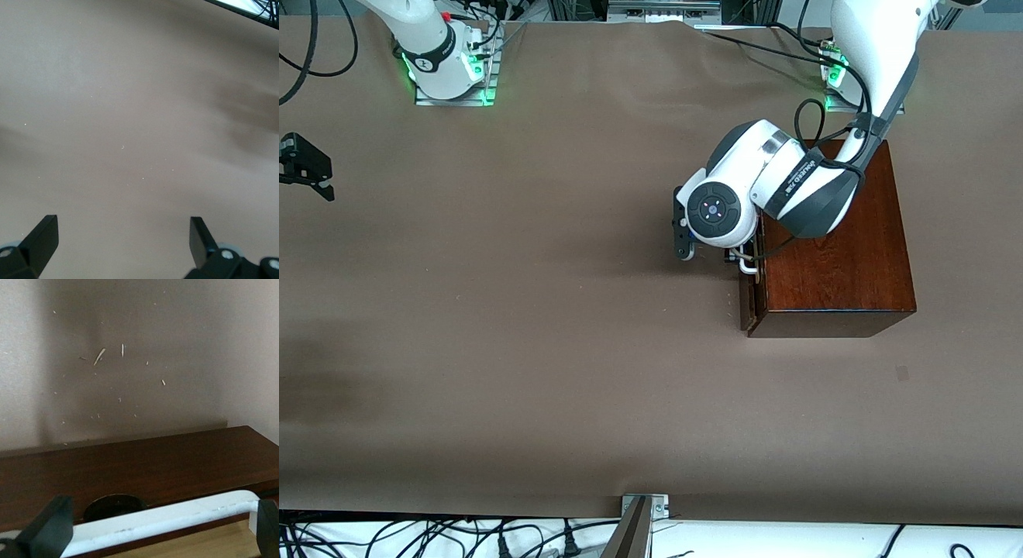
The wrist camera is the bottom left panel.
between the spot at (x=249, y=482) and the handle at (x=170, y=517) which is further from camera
the spot at (x=249, y=482)
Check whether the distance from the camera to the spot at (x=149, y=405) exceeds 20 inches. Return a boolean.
false
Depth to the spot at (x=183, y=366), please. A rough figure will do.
around 12 inches
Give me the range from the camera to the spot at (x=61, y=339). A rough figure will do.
around 11 inches
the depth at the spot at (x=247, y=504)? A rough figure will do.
around 7 inches
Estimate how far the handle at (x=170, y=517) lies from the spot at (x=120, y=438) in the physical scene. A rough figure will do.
around 6 inches
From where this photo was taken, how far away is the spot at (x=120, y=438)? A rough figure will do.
around 12 inches
